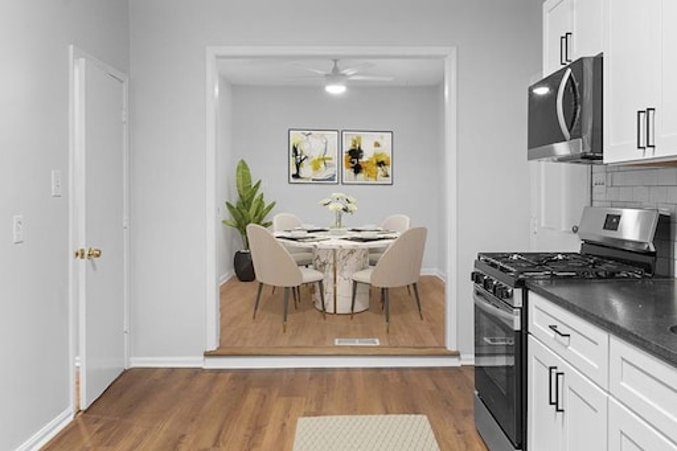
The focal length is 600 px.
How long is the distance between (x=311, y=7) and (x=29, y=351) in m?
2.72

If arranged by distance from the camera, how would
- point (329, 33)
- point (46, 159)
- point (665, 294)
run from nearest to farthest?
1. point (665, 294)
2. point (46, 159)
3. point (329, 33)

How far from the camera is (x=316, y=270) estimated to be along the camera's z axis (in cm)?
569

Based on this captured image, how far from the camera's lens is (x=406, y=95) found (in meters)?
7.79

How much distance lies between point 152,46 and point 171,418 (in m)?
2.43

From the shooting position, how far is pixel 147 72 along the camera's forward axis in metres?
4.07

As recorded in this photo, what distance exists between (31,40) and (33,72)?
0.48 feet

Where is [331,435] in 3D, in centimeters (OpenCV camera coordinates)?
(-4, 104, 301)

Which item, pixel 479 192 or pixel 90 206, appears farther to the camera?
pixel 479 192

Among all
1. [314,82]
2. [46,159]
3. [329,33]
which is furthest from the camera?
[314,82]

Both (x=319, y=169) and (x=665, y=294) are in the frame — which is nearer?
(x=665, y=294)

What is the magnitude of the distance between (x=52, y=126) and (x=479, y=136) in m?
2.64

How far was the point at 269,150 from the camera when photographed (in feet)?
25.8

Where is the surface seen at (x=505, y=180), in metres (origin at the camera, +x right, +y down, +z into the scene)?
(1.16, -0.31, 4.11)

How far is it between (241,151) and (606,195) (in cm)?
561

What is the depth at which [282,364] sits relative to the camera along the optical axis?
415 centimetres

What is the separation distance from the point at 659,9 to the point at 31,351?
117 inches

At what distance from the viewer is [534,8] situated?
3.99m

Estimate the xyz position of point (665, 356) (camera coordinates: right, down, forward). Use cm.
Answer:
(75, 30, 136)

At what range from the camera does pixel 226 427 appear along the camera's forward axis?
314 centimetres

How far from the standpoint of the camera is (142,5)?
4062 mm

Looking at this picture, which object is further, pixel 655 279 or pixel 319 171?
pixel 319 171

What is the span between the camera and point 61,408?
3.18 m
